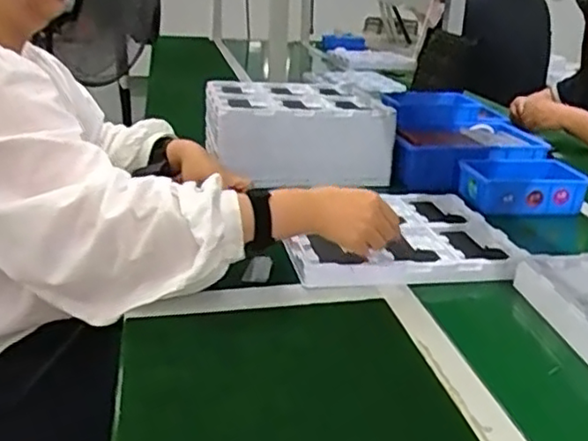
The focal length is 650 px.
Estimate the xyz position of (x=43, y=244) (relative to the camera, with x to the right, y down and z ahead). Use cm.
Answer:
(-26.7, 2.6, 71.3)

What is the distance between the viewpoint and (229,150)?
114.4cm

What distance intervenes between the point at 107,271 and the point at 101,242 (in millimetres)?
38

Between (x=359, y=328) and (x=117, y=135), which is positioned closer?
(x=359, y=328)

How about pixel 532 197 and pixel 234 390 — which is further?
pixel 532 197

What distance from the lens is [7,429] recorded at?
849 mm

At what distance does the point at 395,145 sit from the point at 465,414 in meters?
0.66

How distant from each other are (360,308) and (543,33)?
2049 millimetres

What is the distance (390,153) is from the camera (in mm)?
1199

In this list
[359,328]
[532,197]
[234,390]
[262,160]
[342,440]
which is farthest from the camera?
[262,160]

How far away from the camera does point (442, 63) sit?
68.86 inches

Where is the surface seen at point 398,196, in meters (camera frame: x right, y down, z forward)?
(0.172, -0.040, 1.065)

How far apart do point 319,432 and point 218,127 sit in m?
0.68

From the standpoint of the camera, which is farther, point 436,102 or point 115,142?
point 436,102

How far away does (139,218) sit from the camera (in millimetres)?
707

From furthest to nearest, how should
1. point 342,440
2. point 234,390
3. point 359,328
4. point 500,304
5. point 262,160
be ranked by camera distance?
point 262,160
point 500,304
point 359,328
point 234,390
point 342,440

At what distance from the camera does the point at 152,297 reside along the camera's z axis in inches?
27.99

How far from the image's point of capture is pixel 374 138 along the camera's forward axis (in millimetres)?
1173

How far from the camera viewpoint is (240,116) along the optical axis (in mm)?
1116

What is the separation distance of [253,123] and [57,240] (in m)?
0.49

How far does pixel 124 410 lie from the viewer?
1.885 feet

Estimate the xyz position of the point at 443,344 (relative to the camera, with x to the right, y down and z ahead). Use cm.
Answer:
(15.4, 12.7, 65.9)

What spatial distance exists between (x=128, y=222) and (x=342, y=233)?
23.7cm
